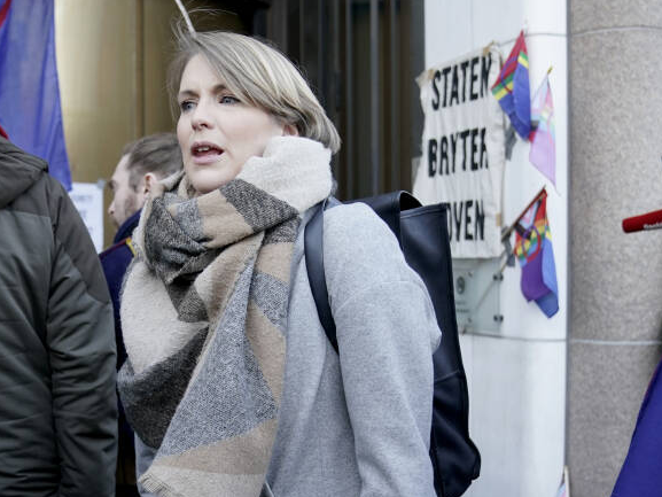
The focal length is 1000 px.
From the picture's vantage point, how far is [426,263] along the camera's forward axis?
2.13 metres

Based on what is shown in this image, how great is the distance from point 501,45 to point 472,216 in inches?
28.8

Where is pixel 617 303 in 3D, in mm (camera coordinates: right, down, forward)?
(1129, 222, 4017)

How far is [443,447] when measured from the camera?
6.53 ft

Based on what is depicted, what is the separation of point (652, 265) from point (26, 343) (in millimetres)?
2635

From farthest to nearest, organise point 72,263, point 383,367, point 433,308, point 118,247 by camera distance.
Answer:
point 118,247
point 72,263
point 433,308
point 383,367

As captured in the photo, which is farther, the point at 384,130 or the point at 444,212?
the point at 384,130

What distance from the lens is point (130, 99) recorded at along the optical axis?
6.26 meters

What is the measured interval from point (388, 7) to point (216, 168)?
3804mm

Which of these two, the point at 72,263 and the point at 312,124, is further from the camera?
the point at 72,263

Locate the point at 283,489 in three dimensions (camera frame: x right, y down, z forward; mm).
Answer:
(-83, 425, 1733)

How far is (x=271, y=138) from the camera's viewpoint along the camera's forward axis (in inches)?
77.8

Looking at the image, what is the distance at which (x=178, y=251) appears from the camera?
1.89 meters

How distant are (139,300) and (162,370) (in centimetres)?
21

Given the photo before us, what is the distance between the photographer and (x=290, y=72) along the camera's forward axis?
2.04 m

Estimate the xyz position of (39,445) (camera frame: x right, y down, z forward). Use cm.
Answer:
(-72, 48, 239)

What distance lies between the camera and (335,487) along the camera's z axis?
1.72m

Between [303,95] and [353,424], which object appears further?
[303,95]

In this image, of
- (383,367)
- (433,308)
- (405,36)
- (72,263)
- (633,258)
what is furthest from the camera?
(405,36)

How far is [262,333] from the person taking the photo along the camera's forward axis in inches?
67.0

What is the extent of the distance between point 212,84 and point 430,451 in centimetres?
85

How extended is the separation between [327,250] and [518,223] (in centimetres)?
256

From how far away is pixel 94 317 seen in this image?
8.08 ft
